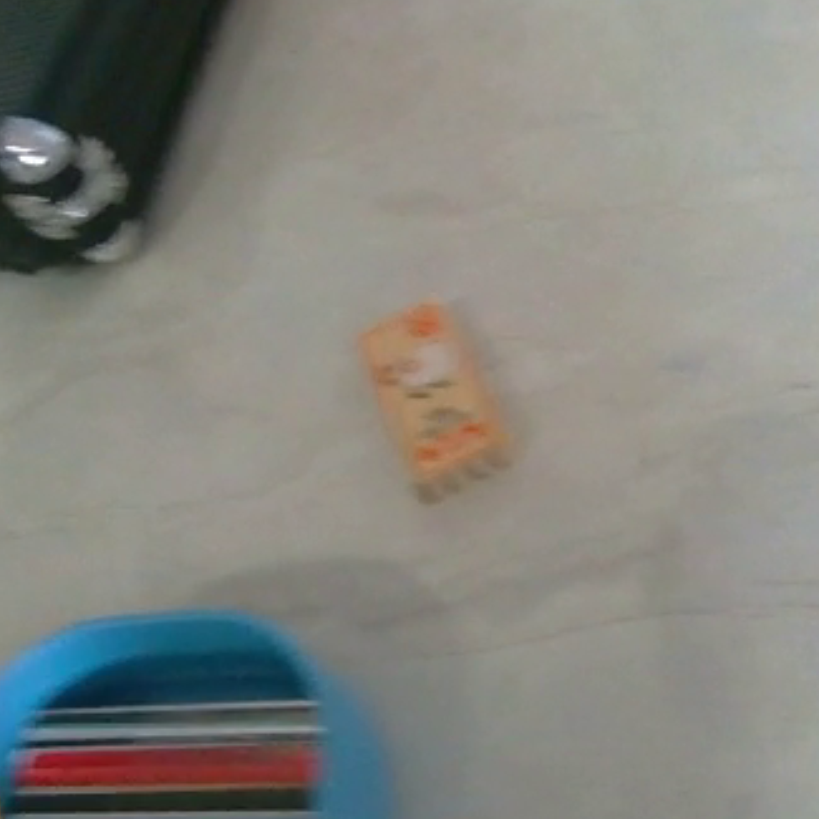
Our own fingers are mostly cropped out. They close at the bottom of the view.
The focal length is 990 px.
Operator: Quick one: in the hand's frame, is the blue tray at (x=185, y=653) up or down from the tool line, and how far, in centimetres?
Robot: 8.9 cm down
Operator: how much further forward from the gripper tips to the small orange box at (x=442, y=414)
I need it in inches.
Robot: 7.3 in
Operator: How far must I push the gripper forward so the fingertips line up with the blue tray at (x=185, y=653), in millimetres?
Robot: 126 mm
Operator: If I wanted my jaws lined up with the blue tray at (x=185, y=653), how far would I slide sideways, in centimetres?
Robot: 7.2 cm to the left
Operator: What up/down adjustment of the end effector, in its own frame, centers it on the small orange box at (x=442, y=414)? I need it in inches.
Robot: 2.0 in down
